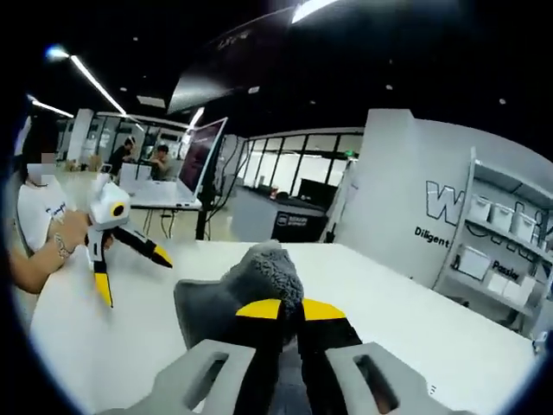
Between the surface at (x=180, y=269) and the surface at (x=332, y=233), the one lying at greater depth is the surface at (x=332, y=233).
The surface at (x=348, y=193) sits 8.0 ft from the camera.
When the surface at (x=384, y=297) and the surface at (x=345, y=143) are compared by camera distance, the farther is the surface at (x=345, y=143).
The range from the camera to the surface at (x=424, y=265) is 5.9 ft.
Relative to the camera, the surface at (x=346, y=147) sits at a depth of 11.5 ft.
